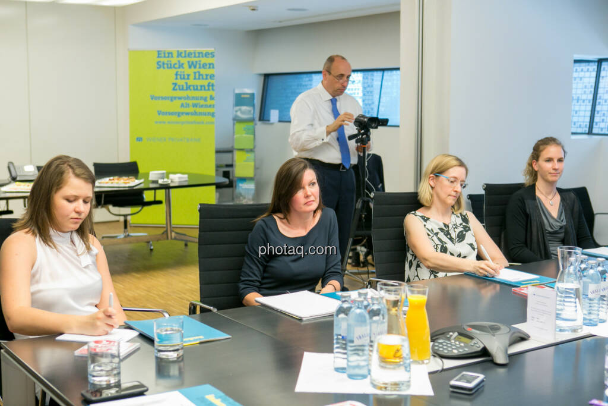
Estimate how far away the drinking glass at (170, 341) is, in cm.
178.6
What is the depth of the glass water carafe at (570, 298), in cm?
208.4
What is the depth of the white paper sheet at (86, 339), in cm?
193.9
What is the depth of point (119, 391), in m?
1.535
